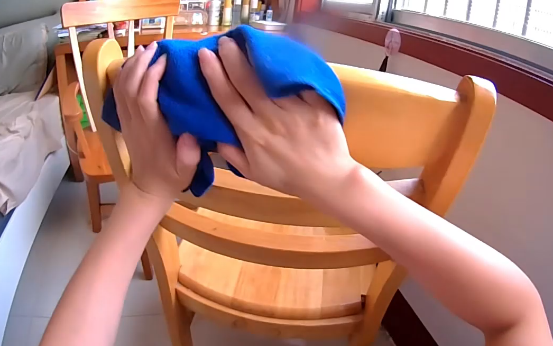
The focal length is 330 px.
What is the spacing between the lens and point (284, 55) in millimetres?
217

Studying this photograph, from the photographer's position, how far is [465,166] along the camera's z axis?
284 mm

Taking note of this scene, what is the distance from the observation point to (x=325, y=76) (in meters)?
0.224

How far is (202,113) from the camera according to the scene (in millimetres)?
241

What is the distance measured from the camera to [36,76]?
1452mm

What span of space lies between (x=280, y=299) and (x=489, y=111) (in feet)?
1.521

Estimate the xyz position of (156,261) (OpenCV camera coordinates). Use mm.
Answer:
(-213, 153, 532)

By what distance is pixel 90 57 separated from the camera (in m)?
0.286

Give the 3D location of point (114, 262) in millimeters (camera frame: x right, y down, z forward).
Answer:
(-147, 79, 259)

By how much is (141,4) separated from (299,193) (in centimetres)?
128.6

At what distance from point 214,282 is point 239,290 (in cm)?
5.0

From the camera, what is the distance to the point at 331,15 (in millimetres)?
1424

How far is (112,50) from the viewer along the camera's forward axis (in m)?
0.306

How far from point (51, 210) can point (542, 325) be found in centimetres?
161.8

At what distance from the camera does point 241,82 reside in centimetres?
23.0

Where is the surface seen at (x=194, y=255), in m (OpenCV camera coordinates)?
(-0.169, 0.166, 0.639)
